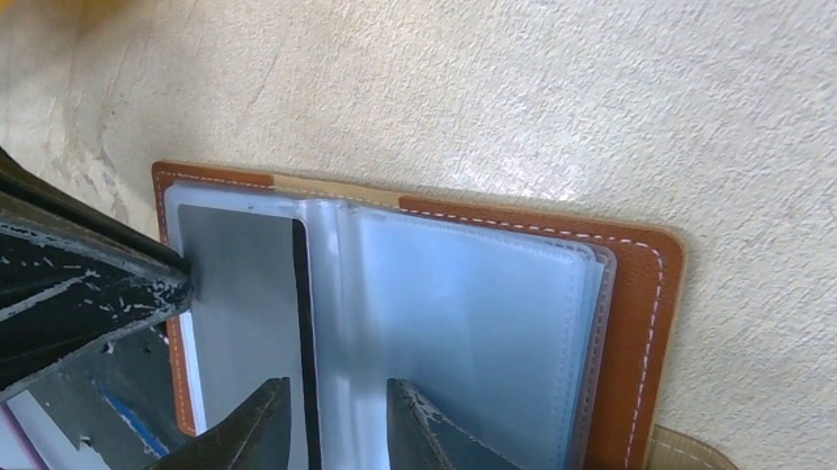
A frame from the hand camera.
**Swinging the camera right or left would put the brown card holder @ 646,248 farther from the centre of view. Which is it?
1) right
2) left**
2

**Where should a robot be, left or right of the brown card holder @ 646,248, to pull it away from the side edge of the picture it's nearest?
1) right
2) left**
2

